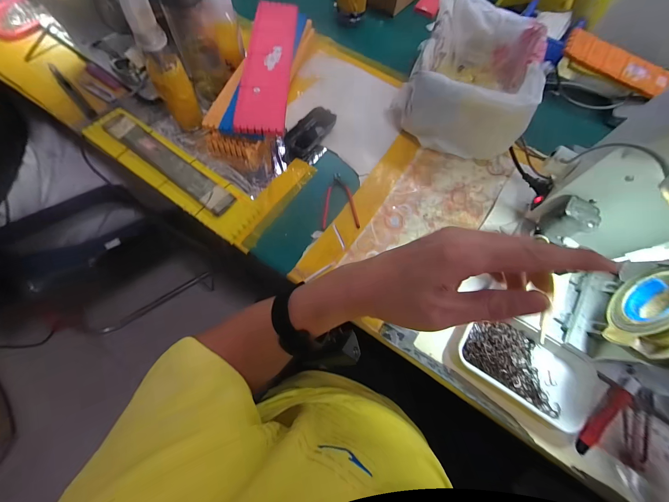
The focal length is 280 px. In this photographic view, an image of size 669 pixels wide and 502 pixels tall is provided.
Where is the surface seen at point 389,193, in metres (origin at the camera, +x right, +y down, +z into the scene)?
(0.101, -0.105, 0.519)

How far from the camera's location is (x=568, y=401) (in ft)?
1.29

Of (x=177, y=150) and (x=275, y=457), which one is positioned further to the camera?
(x=177, y=150)

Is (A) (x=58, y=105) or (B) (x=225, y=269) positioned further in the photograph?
(B) (x=225, y=269)

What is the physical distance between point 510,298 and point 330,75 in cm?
61.3

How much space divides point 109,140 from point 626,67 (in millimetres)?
1035

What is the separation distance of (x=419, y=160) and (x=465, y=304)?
0.42 meters

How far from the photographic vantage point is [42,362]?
4.126ft

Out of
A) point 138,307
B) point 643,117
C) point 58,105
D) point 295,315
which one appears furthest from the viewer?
point 138,307

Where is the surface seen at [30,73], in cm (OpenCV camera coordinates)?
(-63.0, -36.8, 58.8)

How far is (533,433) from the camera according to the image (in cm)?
37.7

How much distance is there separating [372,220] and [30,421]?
1648mm

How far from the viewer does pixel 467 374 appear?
0.40 meters

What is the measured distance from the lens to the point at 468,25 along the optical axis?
0.59 m

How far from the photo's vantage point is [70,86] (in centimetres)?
57.3

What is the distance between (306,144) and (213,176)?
0.18m

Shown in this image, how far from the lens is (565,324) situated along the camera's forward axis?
416 mm

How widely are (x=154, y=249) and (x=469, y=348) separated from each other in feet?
3.87

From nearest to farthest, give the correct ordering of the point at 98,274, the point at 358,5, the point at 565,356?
the point at 565,356, the point at 358,5, the point at 98,274

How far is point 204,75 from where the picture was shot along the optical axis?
0.56 metres

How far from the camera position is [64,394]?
4.206 feet

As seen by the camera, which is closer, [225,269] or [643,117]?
[643,117]

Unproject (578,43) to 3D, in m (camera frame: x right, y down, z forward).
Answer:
(0.502, -0.426, 0.584)
